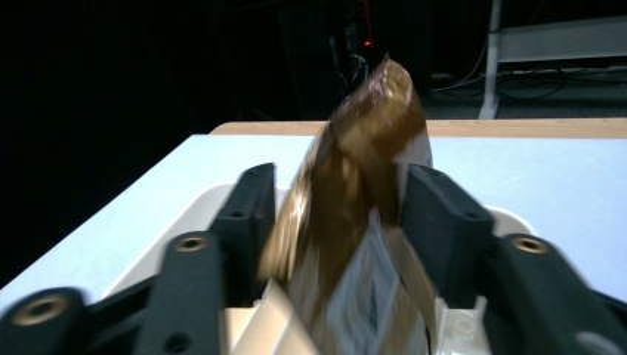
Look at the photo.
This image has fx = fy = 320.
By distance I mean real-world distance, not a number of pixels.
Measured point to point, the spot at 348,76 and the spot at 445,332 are 178.5 cm apart.
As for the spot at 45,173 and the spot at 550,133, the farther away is the spot at 45,173.
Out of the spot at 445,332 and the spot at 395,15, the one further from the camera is the spot at 395,15.
